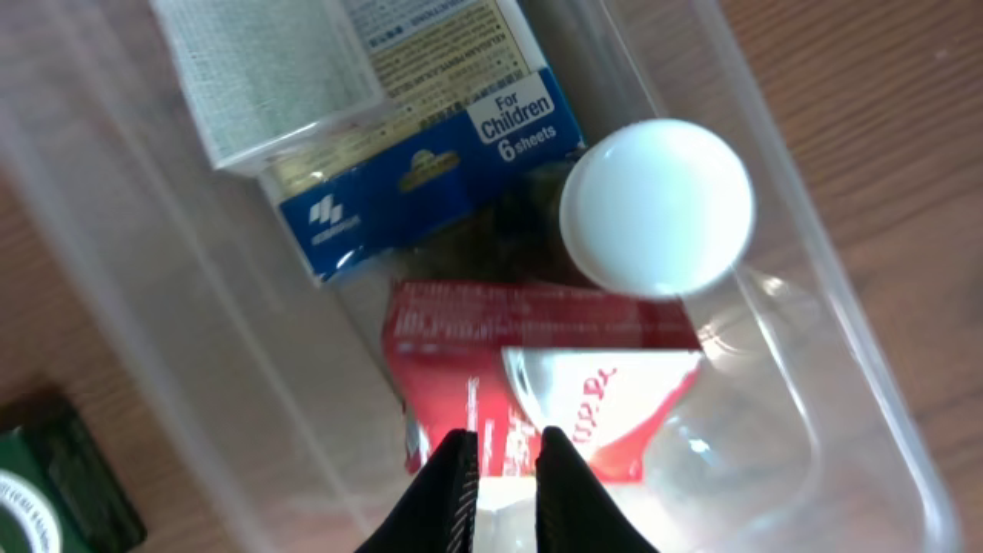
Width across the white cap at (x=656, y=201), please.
0.03 meters

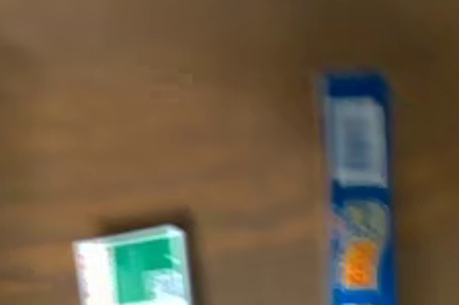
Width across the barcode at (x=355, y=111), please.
0.02 meters

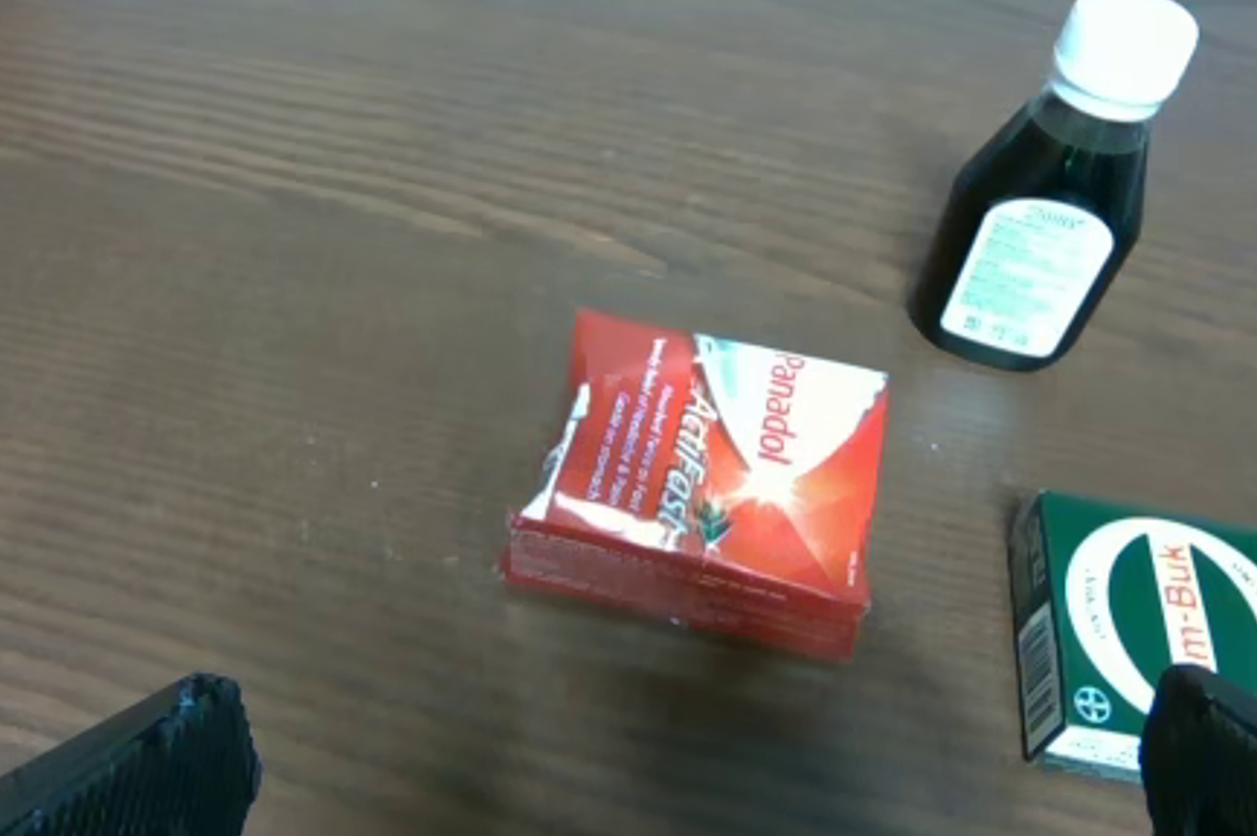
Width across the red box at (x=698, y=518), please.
0.08 meters

